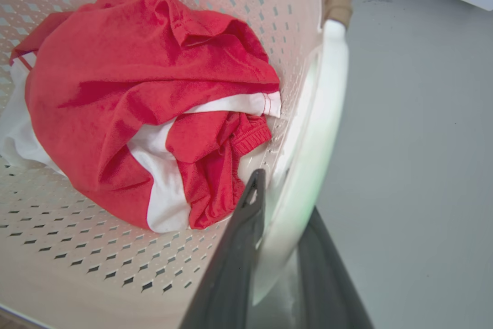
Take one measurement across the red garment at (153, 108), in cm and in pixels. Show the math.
Physical size ≈ 18.0 cm
Opposite edges: (36, 63), (254, 147)
Size in the image = sqrt((254 - 36)^2 + (147 - 63)^2) = 234 px
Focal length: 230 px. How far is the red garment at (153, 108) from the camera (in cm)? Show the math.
Depth = focal length * physical size / size in the image = 230 * 18.0 / 234 = 17.7 cm
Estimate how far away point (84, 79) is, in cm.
16.1
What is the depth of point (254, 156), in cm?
20.8
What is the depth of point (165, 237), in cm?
18.3
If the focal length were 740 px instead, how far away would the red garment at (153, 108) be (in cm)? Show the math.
Depth = focal length * physical size / size in the image = 740 * 18.0 / 234 = 56.9 cm
